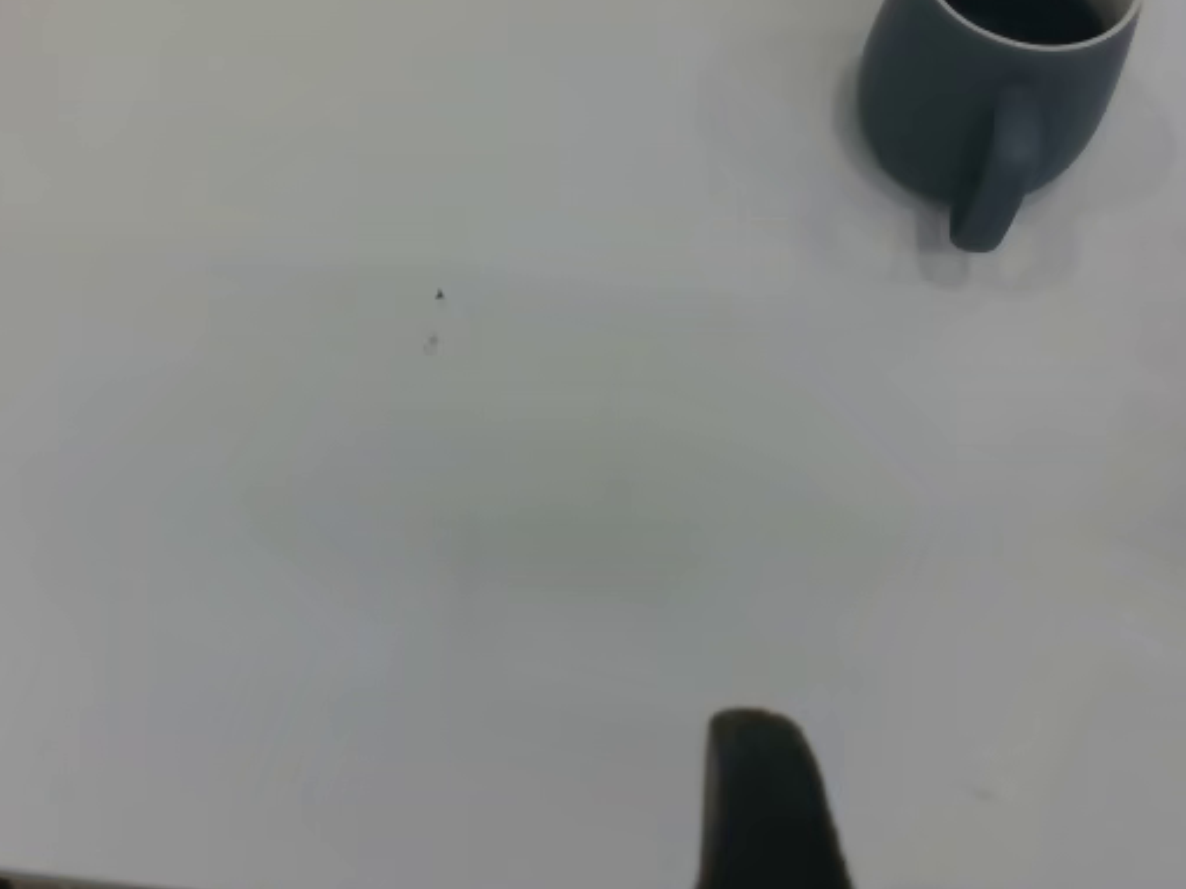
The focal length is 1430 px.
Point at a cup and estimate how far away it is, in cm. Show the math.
Location: (988, 59)
Opposite edges: (883, 2), (1101, 121)
Size in pixels = √((1101 − 883)² + (121 − 2)²) = 248 px
Physical size ≈ 9.0 cm
Distance = focal length × physical size / size in pixels = 1430 × 9.0 / 248 = 51.9 cm
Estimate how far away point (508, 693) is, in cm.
47.3
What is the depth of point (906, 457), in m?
0.514
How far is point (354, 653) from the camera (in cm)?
47.9
